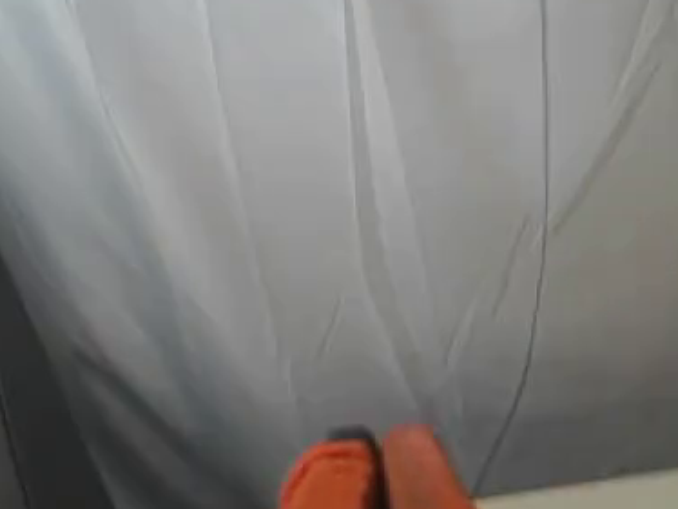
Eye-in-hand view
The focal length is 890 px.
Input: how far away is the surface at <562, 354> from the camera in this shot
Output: 853 millimeters
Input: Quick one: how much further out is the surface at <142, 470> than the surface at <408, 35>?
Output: 196 millimeters
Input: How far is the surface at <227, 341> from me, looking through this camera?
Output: 857 millimeters
